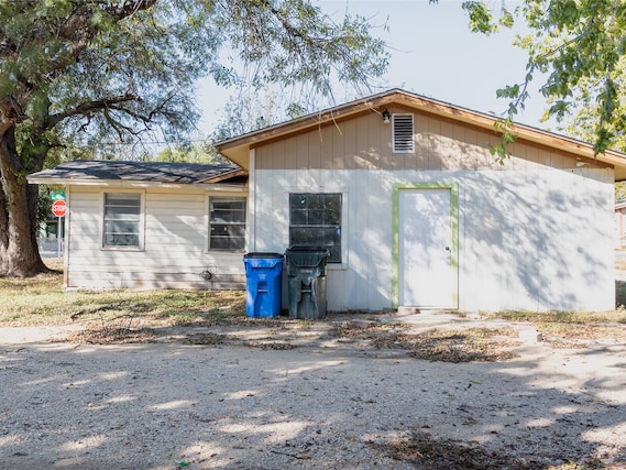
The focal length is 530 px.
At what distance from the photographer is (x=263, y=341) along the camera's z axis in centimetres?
714

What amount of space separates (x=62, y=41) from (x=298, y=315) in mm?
5759

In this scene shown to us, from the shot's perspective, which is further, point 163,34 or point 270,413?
point 163,34

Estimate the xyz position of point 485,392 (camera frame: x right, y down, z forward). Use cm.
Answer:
(155, 141, 478)

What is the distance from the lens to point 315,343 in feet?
23.3

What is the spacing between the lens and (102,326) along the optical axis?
314 inches

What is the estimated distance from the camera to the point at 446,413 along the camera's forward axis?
13.7 ft

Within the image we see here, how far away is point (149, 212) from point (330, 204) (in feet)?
17.7

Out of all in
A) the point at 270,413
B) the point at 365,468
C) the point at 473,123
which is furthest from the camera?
the point at 473,123

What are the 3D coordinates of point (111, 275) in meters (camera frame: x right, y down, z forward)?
(-4.93, 1.00, 13.04)

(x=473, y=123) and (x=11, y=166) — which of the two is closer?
(x=473, y=123)

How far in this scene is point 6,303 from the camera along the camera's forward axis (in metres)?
10.1

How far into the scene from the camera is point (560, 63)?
5762 millimetres

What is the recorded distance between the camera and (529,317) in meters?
9.17

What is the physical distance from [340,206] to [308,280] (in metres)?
1.70

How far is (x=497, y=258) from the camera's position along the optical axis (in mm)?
9800

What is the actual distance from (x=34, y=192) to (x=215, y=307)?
931 cm

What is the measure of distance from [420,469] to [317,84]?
5.92 metres

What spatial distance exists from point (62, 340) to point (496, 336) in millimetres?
5880

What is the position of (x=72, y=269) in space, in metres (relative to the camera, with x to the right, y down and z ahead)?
(-5.86, 0.83, 12.94)

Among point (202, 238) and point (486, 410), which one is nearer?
point (486, 410)

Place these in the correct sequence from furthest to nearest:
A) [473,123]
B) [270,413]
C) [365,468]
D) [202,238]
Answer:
1. [202,238]
2. [473,123]
3. [270,413]
4. [365,468]

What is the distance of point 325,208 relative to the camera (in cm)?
997
